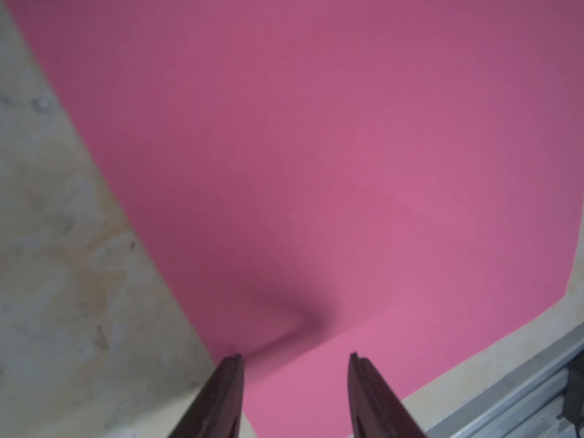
The paper at column 335, row 127 lies roughly 3.1 inches from the fingertips.
